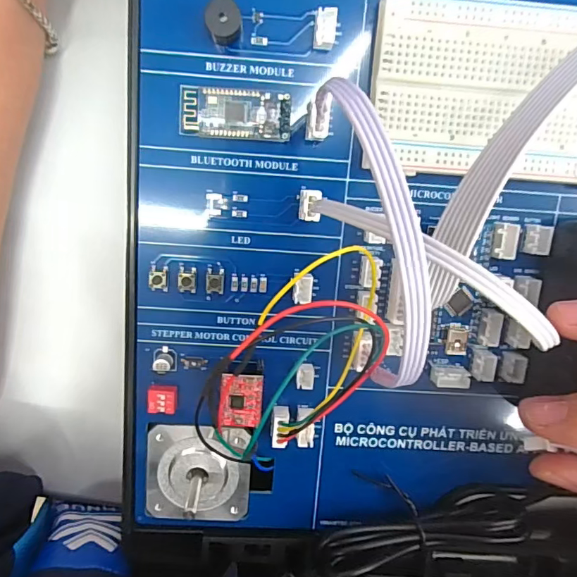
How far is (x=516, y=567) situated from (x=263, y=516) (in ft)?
0.39

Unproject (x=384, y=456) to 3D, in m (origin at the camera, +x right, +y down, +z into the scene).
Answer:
(0.039, 0.070, 0.191)

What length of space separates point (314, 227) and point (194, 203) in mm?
45

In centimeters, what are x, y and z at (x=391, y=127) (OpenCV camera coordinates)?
(3.4, -5.4, 15.4)

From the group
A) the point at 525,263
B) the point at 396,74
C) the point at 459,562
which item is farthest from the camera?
the point at 459,562

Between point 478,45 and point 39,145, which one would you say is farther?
point 39,145

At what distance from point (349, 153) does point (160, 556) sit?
0.20 meters

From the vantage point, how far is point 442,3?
0.15 meters

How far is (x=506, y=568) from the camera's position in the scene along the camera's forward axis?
0.689 ft

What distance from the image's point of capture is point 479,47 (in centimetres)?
15.1

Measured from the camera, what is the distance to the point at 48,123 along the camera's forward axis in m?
0.19

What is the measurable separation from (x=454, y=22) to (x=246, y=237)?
98mm

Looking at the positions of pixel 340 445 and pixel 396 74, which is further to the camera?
pixel 340 445

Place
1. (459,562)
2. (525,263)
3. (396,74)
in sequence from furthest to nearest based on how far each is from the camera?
(459,562) > (525,263) > (396,74)

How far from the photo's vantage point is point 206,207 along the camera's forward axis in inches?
6.49

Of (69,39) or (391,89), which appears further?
(69,39)

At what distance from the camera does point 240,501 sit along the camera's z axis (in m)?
0.19

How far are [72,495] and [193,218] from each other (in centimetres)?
15.7

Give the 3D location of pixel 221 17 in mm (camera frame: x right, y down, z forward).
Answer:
(-21, -86, 144)

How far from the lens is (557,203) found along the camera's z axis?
0.17 m

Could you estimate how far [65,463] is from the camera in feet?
0.72

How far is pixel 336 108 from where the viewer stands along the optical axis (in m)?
0.16

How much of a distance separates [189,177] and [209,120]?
21mm
